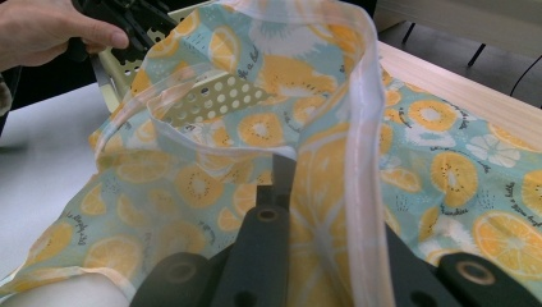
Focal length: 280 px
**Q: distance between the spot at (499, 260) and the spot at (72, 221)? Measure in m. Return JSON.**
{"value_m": 0.348}

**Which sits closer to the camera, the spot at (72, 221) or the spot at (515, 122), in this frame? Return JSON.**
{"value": "spot at (72, 221)"}

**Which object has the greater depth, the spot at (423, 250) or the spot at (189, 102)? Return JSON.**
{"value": "spot at (189, 102)"}

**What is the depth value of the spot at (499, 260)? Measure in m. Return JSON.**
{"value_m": 0.205}

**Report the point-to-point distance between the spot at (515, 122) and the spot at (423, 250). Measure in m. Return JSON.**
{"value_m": 0.223}

